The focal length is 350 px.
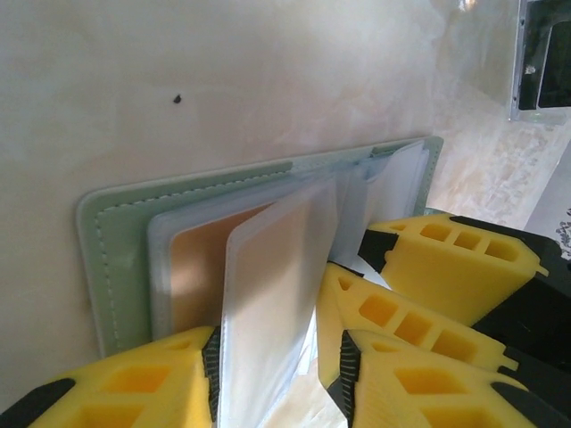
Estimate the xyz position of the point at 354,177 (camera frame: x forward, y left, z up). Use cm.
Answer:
(12.6, -2.7, 1.4)

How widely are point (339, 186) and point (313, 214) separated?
0.055 feet

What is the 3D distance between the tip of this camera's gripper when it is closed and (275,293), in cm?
1.7

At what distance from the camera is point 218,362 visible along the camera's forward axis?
0.296ft

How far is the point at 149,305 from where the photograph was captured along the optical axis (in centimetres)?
8.7

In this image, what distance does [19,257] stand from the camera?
6.5 centimetres

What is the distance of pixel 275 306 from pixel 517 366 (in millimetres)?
66

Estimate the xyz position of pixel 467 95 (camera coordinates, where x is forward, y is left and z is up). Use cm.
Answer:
(18.0, -9.7, 6.3)

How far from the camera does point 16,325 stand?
7.0 centimetres

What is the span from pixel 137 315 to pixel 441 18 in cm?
14.6

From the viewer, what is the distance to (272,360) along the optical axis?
124 mm

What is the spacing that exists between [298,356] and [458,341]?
6.8 cm

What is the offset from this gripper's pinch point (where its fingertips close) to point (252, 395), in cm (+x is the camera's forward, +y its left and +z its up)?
(2.6, 1.0, -2.7)

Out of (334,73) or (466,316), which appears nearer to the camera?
(334,73)

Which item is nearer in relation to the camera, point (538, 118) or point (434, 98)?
point (434, 98)

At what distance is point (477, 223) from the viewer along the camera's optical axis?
140 mm

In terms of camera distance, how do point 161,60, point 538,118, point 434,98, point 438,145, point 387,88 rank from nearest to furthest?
point 161,60 < point 387,88 < point 434,98 < point 438,145 < point 538,118

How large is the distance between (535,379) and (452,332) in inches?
0.81

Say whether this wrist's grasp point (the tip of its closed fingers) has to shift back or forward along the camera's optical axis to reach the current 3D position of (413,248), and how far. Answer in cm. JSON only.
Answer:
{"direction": "forward", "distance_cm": 4.4}

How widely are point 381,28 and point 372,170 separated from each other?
0.158 ft

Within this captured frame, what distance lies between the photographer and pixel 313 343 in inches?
6.26

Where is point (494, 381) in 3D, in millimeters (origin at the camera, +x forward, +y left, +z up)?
(63, -39, -30)

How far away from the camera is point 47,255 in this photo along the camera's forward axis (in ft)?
0.225

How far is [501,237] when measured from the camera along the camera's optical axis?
13.1 cm

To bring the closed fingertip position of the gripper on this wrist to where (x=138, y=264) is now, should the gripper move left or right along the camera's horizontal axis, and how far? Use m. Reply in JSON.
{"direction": "left", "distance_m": 0.033}

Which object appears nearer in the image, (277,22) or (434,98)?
(277,22)

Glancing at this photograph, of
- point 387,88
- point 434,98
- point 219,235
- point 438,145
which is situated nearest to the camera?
point 219,235
